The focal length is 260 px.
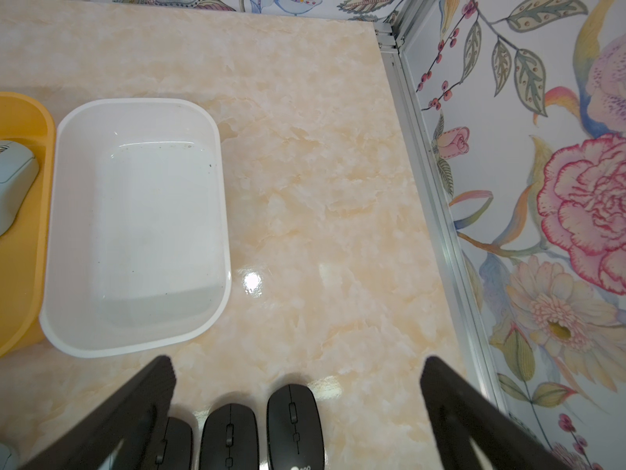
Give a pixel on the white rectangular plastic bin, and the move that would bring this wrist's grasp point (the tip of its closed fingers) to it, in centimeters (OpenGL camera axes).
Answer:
(158, 126), offset (-18.9, 17.4, -21.6)

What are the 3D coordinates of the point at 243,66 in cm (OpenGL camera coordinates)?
(-10.9, 24.7, -40.0)

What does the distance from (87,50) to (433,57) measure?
0.561 metres

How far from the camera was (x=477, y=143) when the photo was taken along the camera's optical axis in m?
0.419

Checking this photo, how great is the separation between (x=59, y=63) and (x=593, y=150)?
2.162 ft

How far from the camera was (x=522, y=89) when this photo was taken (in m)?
0.350

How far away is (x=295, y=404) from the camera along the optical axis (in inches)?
11.32

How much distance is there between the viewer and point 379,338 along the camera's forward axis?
1.146 ft

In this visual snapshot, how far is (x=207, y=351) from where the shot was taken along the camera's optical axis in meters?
0.297

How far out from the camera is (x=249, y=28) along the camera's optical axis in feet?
1.377

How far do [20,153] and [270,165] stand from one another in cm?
28.4

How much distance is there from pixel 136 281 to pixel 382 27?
59.8 centimetres

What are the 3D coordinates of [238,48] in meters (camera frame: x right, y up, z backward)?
(-0.121, 0.278, -0.405)

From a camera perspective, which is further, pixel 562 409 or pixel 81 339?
pixel 562 409

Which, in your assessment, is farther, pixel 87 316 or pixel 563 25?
pixel 563 25

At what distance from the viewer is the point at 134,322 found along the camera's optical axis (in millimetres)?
283

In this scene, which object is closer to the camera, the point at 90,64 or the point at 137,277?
the point at 137,277

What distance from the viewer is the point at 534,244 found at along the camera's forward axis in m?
0.357
